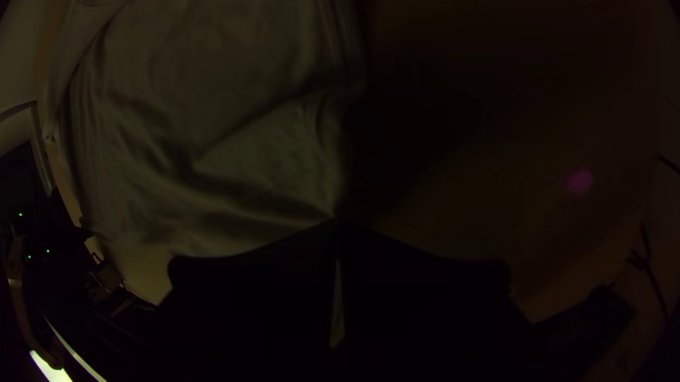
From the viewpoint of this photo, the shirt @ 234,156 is 12 cm away.
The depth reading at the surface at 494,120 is 11 cm.
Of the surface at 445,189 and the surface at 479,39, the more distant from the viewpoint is the surface at 445,189.
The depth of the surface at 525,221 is 12 cm.
